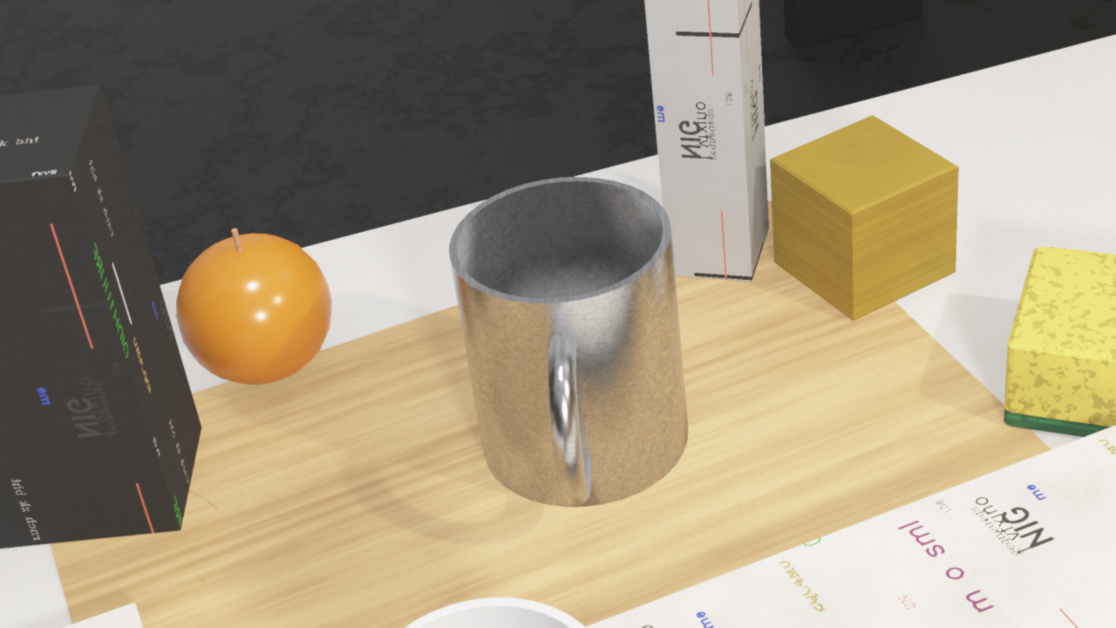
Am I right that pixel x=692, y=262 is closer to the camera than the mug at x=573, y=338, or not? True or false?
false
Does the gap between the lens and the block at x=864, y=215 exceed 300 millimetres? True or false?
true
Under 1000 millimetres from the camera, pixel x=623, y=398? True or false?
true
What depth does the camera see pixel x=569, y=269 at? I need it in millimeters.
approx. 709 millimetres
